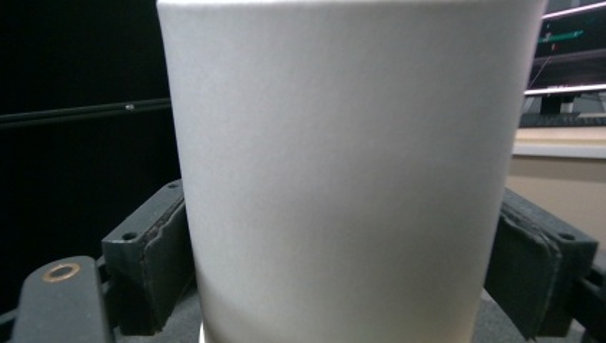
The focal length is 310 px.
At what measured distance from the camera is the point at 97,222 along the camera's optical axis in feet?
3.691

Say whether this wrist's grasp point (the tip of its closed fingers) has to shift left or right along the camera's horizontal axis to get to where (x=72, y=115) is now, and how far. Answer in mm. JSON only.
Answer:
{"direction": "left", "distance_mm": 761}

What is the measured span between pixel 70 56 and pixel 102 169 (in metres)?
0.381

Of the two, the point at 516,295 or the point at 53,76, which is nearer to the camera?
the point at 516,295

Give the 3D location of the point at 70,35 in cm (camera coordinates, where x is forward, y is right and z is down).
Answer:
(96.8, -72.7, -42.8)

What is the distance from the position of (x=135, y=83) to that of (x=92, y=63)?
140 millimetres

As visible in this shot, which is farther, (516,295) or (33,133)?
(33,133)

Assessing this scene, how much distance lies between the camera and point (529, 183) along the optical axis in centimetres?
123.4

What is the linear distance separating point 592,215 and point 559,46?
0.750 meters

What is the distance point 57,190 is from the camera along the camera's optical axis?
1031 millimetres

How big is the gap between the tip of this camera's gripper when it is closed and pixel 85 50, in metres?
1.208

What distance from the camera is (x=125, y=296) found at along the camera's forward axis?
0.226 ft

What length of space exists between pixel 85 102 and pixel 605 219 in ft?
6.089

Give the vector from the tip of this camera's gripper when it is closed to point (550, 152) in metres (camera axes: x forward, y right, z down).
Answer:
(1.032, 0.915, -0.077)

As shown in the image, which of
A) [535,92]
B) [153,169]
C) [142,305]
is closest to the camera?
[142,305]

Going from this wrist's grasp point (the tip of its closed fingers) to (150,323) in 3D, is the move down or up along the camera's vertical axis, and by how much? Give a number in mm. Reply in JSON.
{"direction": "down", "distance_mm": 29}

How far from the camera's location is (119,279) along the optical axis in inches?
2.66

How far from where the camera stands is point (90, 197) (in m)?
1.098

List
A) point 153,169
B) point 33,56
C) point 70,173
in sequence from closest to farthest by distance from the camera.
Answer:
point 33,56 → point 70,173 → point 153,169

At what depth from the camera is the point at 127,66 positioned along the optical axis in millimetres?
1096

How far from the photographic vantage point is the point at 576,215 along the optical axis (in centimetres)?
115.8

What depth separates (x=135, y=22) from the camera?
3.537 ft

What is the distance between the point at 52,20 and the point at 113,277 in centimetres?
121.8

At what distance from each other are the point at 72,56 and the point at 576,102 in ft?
7.180

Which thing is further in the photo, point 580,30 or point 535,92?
point 535,92

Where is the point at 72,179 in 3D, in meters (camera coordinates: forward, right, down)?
(1.051, -0.785, 0.028)

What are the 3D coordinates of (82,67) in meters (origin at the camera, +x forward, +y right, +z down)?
(1.005, -0.718, -0.337)
